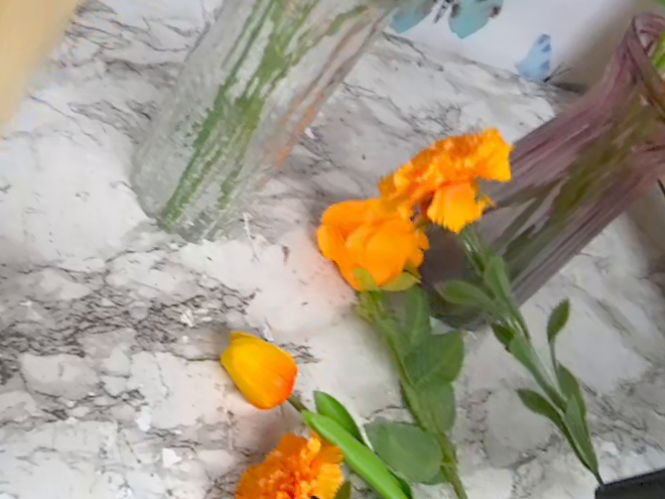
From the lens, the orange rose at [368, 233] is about 43.2 cm away.
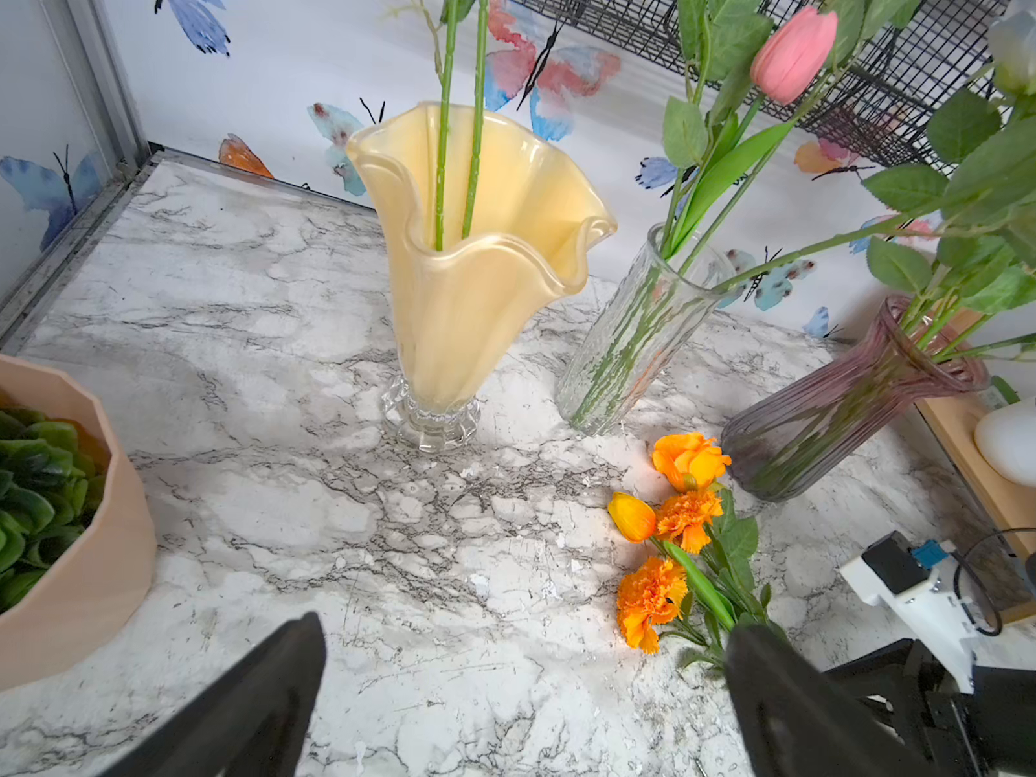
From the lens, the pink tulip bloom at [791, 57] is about 25.8 cm away.
